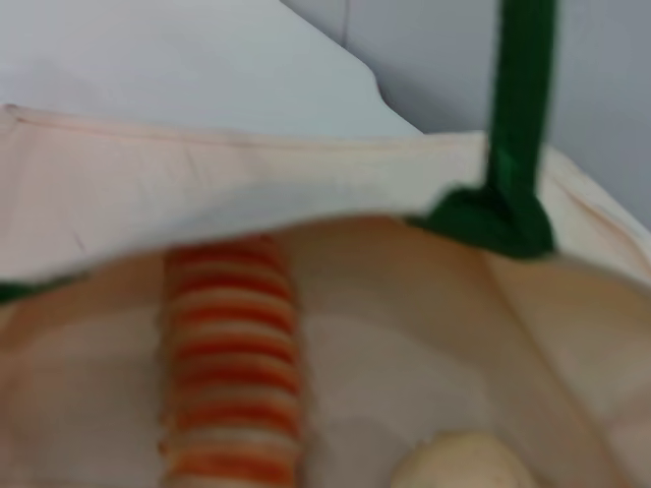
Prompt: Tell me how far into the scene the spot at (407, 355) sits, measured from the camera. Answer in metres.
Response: 0.310 metres

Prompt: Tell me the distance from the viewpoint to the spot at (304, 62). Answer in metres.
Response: 0.506 metres

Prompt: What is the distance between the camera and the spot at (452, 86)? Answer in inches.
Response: 18.2 inches

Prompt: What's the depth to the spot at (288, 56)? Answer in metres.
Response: 0.509 metres

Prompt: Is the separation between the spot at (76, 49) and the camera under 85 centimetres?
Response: yes

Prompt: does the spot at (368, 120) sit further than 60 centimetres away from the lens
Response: no

